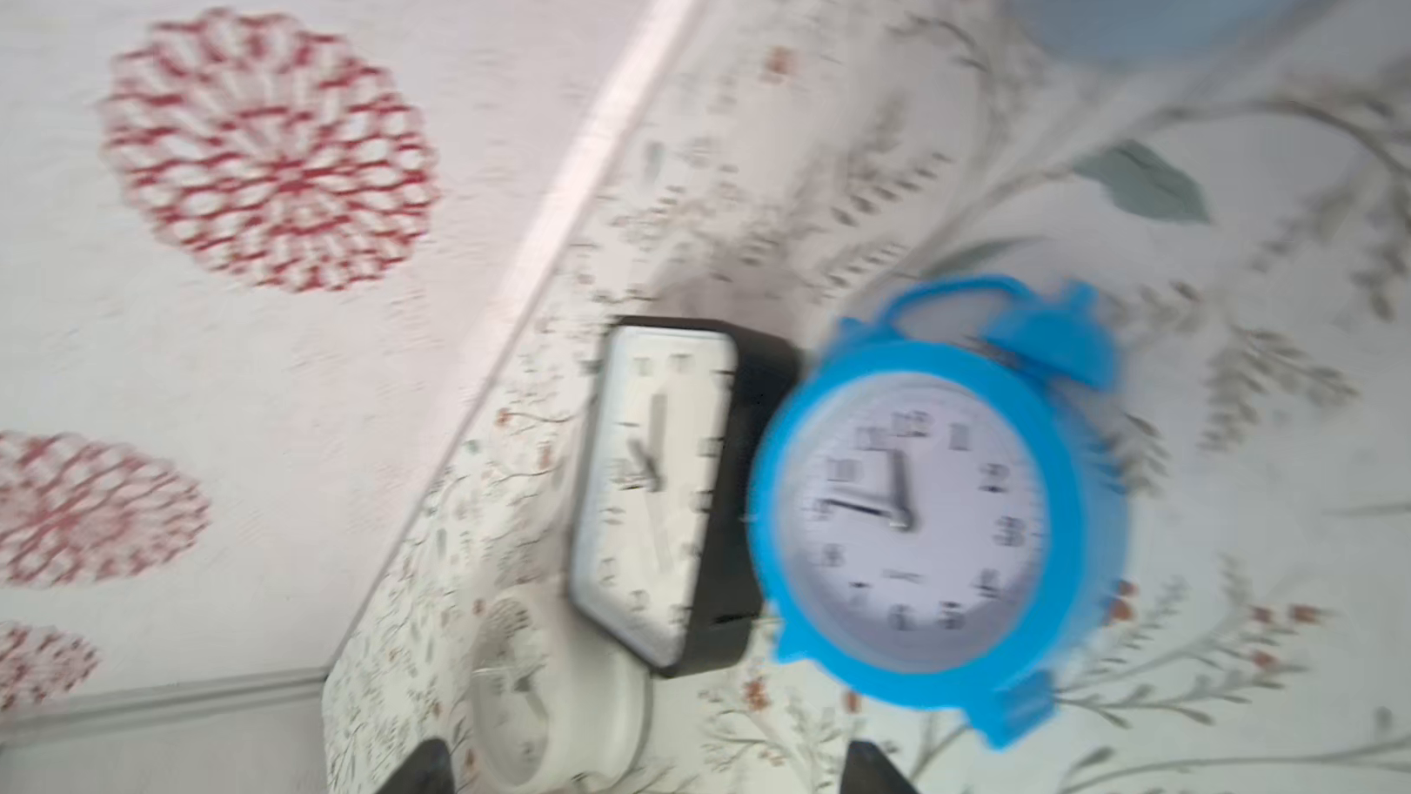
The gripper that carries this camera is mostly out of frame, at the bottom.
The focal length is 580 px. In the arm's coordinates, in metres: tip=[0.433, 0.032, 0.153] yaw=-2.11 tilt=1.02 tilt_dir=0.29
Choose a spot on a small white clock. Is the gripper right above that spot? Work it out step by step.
Small white clock: pixel (542, 710)
Going straight down, the gripper lands at: (948, 683)
Gap right in the picture ≈ -0.212 m
Gap up in the picture ≈ -0.047 m
Picture right, in the arm's axes = (cos(yaw), sin(yaw)) = (cos(-2.11), sin(-2.11)) = (-0.513, -0.858)
Picture up, in the arm's axes = (-sin(yaw), cos(yaw)) = (0.858, -0.513)
Move = gap right * picture right + gap up * picture up = -0.212 * (-0.513, -0.858) + (-0.047) * (0.858, -0.513) = (0.068, 0.206) m
Goal = tip + move = (0.433, 0.032) + (0.068, 0.206) = (0.501, 0.238) m
Length of the move = sqrt(0.068^2 + 0.206^2) = 0.217 m
Lined up (within 0.02 m)? 0.217 >= 0.02, so no
